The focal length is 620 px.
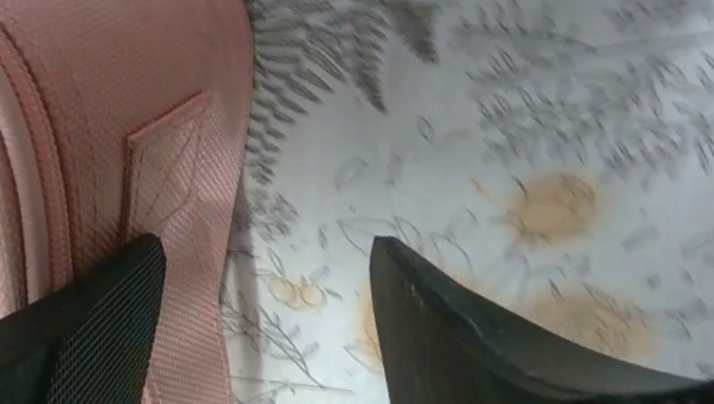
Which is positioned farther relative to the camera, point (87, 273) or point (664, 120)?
point (664, 120)

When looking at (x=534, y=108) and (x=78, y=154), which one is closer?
(x=78, y=154)

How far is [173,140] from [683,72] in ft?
0.386

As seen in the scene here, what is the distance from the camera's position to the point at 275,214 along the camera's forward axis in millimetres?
196

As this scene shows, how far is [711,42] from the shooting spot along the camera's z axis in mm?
148

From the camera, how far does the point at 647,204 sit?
0.167 meters

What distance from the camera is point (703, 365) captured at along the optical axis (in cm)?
18.1

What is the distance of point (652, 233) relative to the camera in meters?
0.170

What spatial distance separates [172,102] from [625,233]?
119 millimetres

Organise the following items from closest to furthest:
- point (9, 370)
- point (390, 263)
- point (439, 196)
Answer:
point (9, 370) < point (390, 263) < point (439, 196)

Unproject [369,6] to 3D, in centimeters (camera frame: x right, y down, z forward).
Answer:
(0.3, -5.1, 16.2)

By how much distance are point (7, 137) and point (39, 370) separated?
4.5 centimetres

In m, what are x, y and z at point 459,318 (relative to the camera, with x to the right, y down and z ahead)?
(0.015, 0.017, 0.096)

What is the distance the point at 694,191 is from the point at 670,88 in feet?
0.089

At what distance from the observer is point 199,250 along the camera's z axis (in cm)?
16.6

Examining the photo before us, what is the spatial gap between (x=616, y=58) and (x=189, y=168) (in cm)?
10.5

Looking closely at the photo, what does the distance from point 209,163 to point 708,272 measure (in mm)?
130

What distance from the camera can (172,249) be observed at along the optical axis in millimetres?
149

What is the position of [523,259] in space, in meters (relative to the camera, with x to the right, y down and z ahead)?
(0.045, 0.016, 0.181)

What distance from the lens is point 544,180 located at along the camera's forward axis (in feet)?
0.559

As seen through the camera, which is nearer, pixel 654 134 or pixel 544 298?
pixel 654 134

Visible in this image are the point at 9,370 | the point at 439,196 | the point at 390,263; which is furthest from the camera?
the point at 439,196

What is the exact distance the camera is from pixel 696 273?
0.562ft
